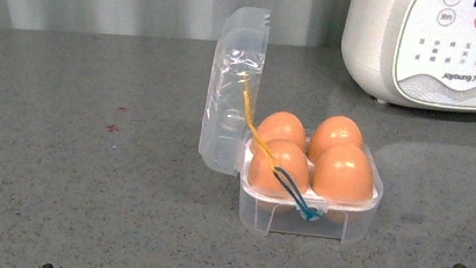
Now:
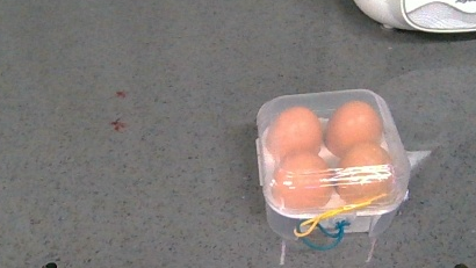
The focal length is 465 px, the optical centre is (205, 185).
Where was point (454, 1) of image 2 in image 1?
[441, 76]
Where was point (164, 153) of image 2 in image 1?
[150, 154]
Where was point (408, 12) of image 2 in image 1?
[399, 80]
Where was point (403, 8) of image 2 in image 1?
[395, 76]
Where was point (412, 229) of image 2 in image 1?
[386, 245]
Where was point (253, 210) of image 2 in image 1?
[227, 206]
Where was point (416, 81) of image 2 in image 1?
[403, 141]
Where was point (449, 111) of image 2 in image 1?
[433, 166]
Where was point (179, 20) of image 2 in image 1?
[191, 71]
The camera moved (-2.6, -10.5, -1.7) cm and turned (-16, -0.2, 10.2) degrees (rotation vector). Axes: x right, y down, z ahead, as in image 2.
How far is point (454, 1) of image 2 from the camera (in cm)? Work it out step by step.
Match in image 1: (441, 76)
Lens distortion: small
Corrected for the turn = (441, 76) rotated by (16, 0.2, -10.2) degrees = (435, -123)
Parallax in y = -123 - 1 = -124 px
Pixels from centre = -123 - 185 = -308 px
Depth = (focal length · move down - pixels from centre · move ahead) / parallax = (465 · (-10.5) - (-308) · (-1.7)) / (-124) = (-4882.5 - 523.6) / (-124) = -5406.1 / (-124) = 43.6 cm
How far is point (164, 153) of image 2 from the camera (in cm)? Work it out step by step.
Match in image 1: (150, 154)
Lens distortion: small
Corrected for the turn = (150, 154) rotated by (16, 0.2, -10.2) degrees = (132, 29)
Parallax in y = 29 - 153 = -124 px
Pixels from centre = 29 - 185 = -156 px
Depth = (focal length · move down - pixels from centre · move ahead) / parallax = (465 · (-10.5) - (-156) · (-1.7)) / (-124) = (-4882.5 - 265.2) / (-124) = -5147.7 / (-124) = 41.5 cm
